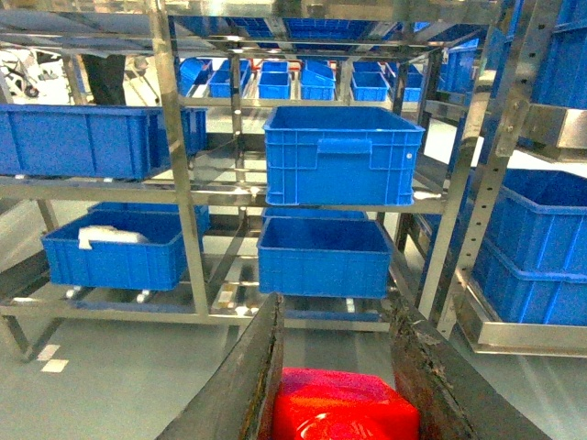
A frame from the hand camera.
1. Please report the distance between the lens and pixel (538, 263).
87.5 cm.
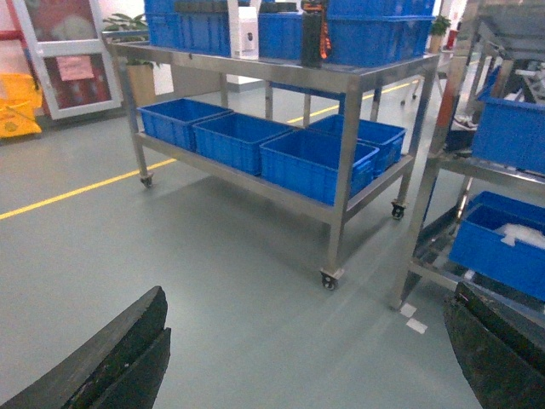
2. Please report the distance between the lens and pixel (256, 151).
155.0 cm.
